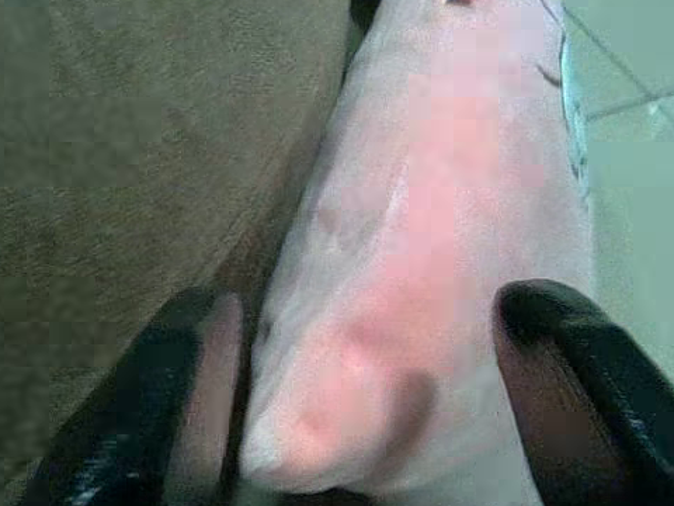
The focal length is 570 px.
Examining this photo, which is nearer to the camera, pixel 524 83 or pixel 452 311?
pixel 452 311

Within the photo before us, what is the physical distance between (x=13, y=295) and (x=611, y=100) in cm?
71.6

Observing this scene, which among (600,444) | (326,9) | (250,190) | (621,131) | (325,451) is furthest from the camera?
(621,131)

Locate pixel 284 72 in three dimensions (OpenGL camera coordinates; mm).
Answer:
(-17, 59, -186)

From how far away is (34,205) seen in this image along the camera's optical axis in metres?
0.128

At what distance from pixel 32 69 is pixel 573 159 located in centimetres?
19.0

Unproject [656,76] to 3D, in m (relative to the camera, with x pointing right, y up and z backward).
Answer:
(0.390, 0.216, -0.711)

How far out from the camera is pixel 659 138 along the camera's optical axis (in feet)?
2.166

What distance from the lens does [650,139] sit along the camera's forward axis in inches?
25.92

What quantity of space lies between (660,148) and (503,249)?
58.1cm

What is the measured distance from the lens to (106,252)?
136 mm

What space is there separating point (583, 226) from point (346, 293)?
0.412ft

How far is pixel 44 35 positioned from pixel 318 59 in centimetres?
8.9

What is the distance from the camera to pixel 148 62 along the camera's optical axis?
0.155 metres

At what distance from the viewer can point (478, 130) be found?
0.187m

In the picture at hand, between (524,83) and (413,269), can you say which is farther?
(524,83)

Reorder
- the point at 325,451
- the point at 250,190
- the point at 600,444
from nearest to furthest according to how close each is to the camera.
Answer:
the point at 600,444, the point at 325,451, the point at 250,190

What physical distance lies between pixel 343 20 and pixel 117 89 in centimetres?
10.3

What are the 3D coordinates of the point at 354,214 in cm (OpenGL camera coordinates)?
(0.5, 1.1, -16.9)

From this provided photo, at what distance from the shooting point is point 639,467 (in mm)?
62

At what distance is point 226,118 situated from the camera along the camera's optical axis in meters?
0.167

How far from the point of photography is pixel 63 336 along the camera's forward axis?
0.417ft

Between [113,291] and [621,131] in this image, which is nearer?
[113,291]
